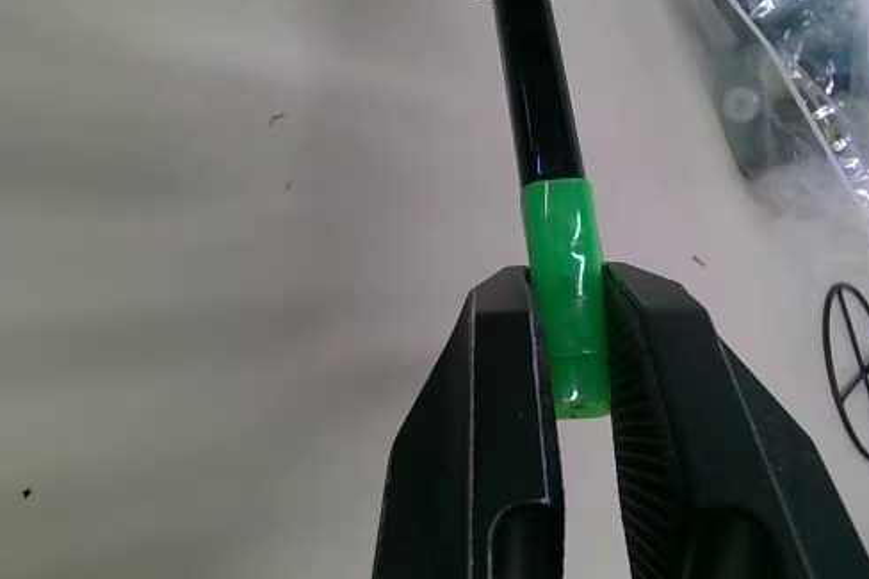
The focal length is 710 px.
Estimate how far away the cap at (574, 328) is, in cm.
9.8
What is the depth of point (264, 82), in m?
0.209
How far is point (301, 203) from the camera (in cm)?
20.8
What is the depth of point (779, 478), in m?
0.061
